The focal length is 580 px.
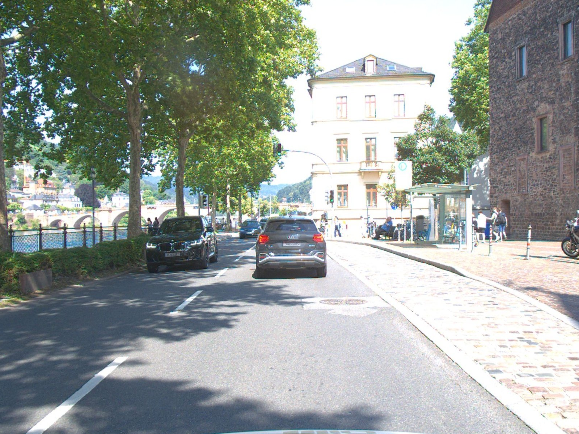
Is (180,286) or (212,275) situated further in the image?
(212,275)

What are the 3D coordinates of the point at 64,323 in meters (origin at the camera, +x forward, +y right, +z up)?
(9.36, -3.58, -1.61)

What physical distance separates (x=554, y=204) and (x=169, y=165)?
40.2 m

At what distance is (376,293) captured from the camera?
11173 mm

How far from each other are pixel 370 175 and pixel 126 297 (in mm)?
44170

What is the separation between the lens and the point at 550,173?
33.8 metres

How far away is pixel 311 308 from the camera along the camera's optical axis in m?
9.44

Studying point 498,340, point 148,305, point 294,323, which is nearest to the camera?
point 498,340

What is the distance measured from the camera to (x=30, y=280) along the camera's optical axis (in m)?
13.0

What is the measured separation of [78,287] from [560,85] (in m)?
28.8

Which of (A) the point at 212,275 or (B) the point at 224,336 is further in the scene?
(A) the point at 212,275

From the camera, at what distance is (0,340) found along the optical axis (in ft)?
26.5

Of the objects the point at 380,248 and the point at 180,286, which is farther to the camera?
the point at 380,248

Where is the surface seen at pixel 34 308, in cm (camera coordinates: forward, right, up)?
(1123, -485, -166)

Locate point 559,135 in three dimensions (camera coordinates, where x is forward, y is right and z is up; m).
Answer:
(32.73, 15.26, 4.39)

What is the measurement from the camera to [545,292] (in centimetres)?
1018

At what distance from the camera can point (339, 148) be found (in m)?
55.1

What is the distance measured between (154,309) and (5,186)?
572 cm

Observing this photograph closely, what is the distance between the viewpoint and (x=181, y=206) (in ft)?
122

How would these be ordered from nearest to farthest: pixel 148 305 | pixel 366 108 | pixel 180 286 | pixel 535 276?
pixel 148 305, pixel 535 276, pixel 180 286, pixel 366 108

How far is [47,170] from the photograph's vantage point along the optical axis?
26.7 metres

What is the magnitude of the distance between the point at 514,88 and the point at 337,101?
2035 centimetres

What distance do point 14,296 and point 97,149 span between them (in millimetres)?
19205
